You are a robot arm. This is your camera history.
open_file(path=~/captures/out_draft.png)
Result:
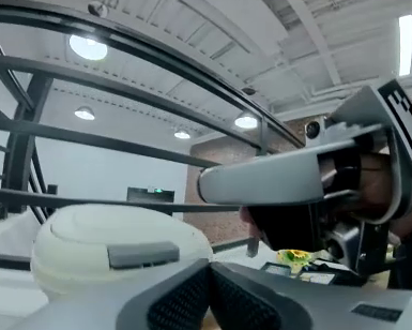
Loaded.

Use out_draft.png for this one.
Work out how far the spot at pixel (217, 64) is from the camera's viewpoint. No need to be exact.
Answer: 11 ft.
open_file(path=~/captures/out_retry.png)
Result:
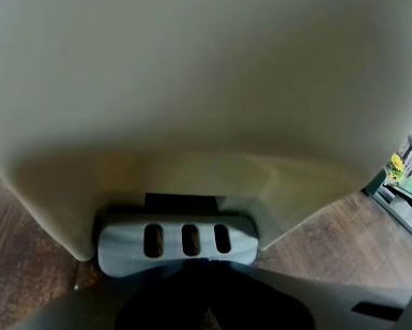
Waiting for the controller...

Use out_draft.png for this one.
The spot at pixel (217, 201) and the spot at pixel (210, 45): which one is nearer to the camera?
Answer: The spot at pixel (217, 201).
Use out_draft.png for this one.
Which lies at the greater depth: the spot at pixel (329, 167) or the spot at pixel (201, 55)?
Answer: The spot at pixel (201, 55).
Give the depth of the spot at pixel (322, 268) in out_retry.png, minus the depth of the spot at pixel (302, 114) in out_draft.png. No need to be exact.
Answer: -12 ft.
